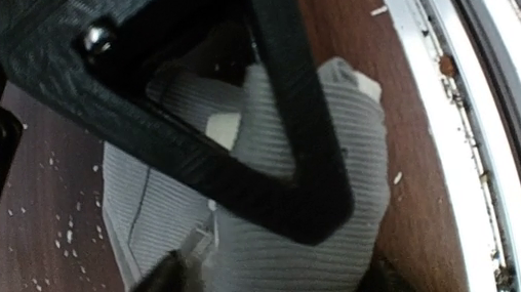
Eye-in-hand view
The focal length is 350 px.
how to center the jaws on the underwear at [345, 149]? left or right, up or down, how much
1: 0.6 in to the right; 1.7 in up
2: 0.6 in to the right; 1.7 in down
1: 0.6 in to the right; 1.7 in up
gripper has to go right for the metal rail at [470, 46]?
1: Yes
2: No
1: Yes
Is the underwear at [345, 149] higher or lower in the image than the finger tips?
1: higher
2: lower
1: higher
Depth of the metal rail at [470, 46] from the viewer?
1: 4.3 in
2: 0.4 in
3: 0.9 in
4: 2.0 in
1: 4.3 in
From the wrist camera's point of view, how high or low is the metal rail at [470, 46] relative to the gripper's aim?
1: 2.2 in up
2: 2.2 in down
1: 2.2 in up
